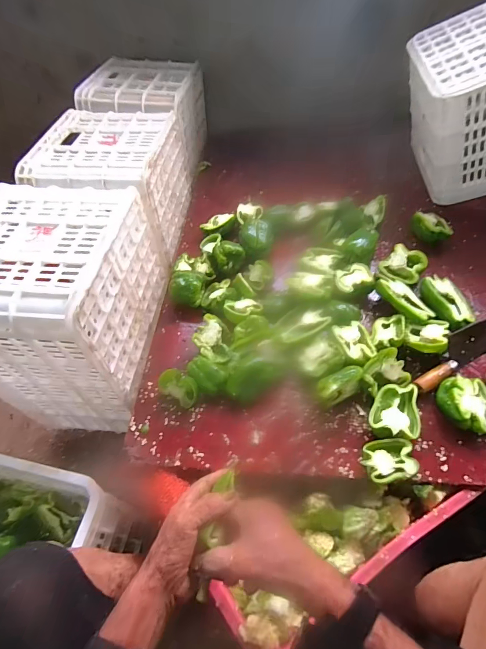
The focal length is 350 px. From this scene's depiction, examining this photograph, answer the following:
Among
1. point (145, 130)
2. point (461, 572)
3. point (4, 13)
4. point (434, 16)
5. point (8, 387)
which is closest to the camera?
point (461, 572)

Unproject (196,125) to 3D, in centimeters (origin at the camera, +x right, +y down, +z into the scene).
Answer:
(-15.2, -64.7, 112.5)

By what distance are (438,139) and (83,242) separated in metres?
0.792

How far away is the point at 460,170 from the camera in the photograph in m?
0.826

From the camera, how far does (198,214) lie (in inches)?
38.60

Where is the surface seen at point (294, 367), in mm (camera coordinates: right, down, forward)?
(95, 80, 641)

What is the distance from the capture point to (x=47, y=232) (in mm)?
609

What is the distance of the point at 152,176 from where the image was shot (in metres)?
0.754

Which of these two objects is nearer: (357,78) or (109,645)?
(109,645)

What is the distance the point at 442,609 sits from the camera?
42.9 centimetres

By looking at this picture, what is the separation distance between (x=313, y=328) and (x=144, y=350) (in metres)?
0.368

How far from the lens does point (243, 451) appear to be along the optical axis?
1.929 ft

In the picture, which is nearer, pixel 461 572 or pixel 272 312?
pixel 461 572

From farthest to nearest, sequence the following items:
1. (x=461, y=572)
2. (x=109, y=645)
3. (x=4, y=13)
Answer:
(x=4, y=13) > (x=461, y=572) > (x=109, y=645)

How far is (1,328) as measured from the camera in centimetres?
52.8

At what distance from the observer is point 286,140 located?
1.331 metres

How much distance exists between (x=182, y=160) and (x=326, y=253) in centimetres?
50.8

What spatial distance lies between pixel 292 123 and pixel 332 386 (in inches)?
43.90

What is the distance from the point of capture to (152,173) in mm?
756

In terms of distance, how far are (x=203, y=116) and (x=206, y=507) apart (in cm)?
121.9

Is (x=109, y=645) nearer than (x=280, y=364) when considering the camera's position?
Yes

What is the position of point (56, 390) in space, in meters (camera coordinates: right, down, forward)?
(-0.376, 0.133, 0.699)

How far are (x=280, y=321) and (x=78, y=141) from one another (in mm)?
638
